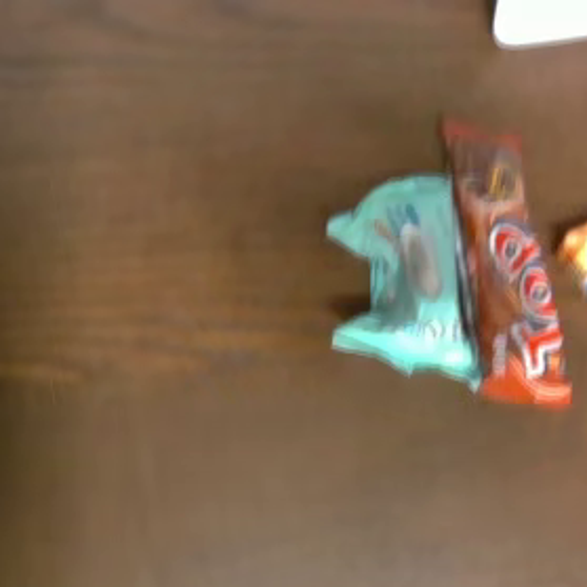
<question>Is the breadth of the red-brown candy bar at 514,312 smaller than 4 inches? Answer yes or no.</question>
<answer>yes</answer>
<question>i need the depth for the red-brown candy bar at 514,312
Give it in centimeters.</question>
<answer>roughly 35.6 centimeters</answer>
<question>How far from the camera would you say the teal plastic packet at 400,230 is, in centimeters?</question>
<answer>roughly 36.5 centimeters</answer>
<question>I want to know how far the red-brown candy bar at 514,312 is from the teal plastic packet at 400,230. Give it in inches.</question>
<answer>roughly 2.9 inches</answer>
